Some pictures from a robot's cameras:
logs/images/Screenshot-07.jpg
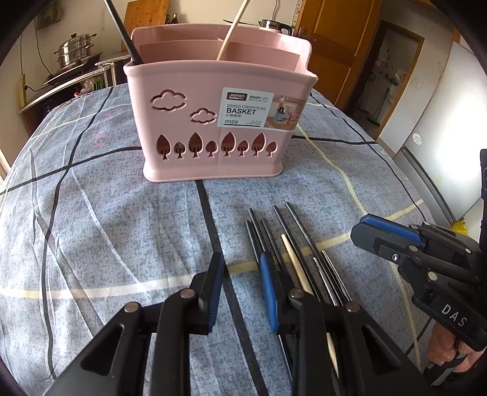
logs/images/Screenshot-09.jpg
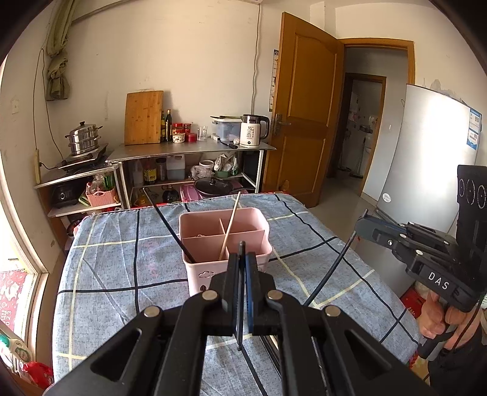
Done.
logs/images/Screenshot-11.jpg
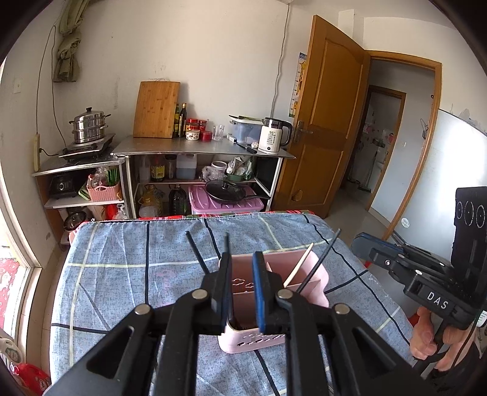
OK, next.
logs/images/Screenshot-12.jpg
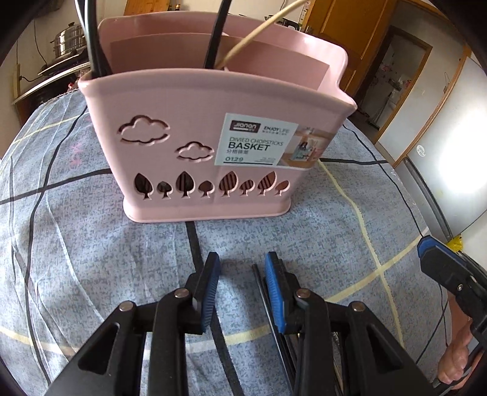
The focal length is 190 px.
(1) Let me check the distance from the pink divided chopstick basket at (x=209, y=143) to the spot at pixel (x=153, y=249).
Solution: 8.2 cm
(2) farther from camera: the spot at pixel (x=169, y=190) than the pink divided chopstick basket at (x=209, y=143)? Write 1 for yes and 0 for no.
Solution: 1
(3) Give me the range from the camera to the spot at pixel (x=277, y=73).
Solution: 9.5 cm
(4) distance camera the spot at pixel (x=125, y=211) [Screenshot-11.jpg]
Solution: 112.5 cm
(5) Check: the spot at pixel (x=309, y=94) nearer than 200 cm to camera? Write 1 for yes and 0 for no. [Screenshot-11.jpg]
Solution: 1
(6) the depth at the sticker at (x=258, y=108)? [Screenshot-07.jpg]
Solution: 12.8 cm
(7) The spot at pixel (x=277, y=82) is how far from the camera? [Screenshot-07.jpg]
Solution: 10.9 cm
